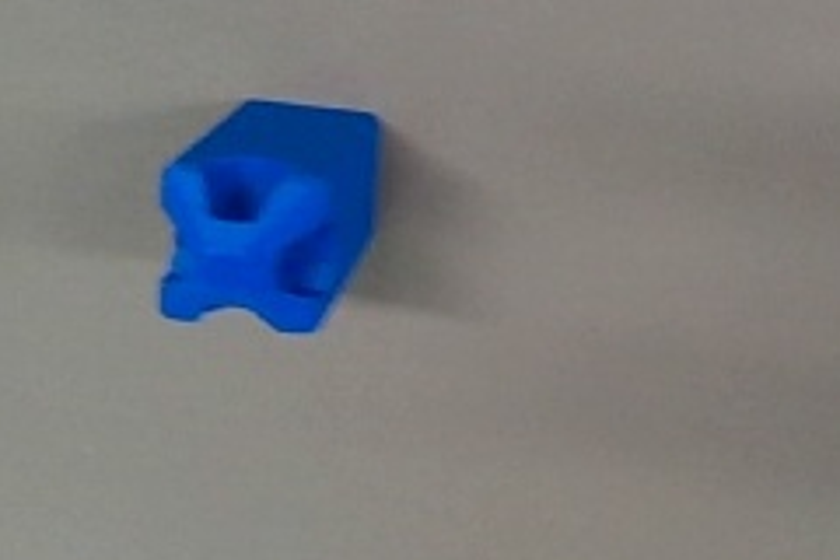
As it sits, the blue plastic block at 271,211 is 0.09 metres tall.
